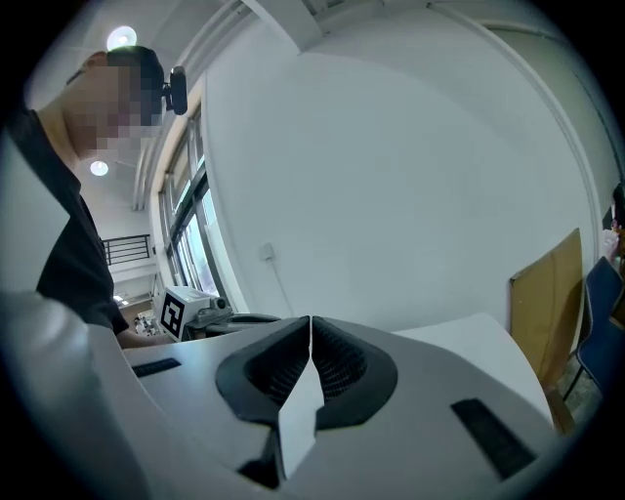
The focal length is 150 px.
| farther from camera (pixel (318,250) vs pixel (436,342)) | pixel (318,250) |
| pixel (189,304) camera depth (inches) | 6.4 |
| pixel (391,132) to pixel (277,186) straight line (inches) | 23.4 |
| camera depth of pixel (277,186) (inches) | 29.3 |
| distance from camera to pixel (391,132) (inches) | 18.4 |
